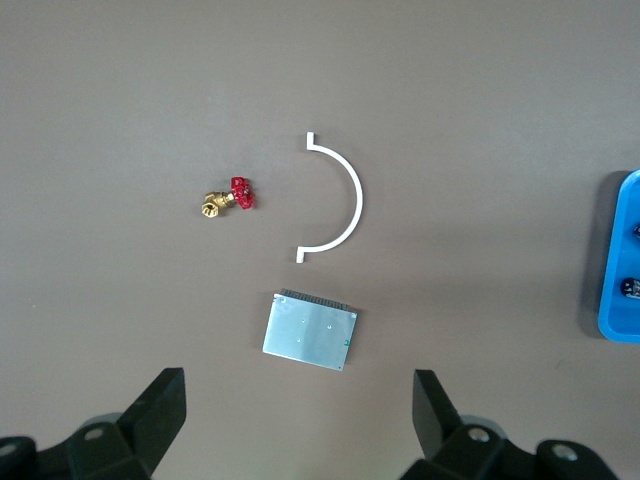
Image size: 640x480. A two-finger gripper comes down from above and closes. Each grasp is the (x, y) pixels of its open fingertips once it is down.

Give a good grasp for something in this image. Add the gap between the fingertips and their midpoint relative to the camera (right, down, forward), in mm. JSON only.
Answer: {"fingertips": [[224, 200], [264, 184]], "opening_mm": 68, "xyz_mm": [-121, -80, 596]}

